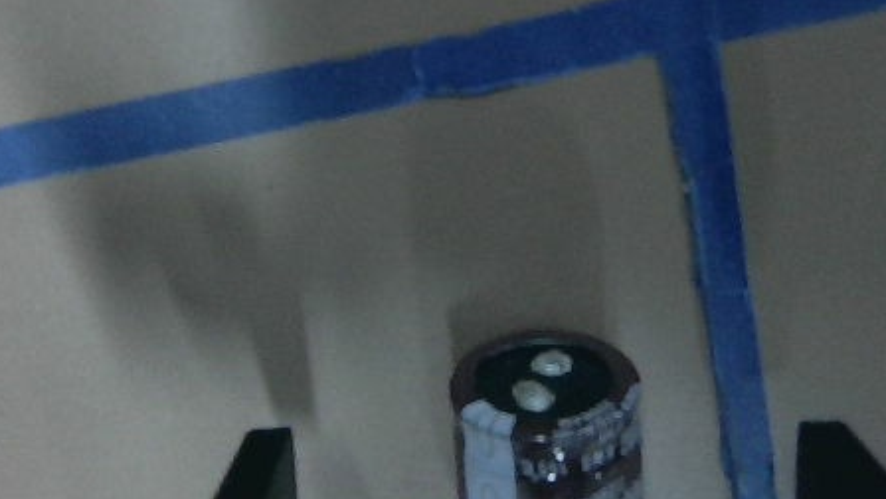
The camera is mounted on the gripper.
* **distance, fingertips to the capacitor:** 1.6 cm
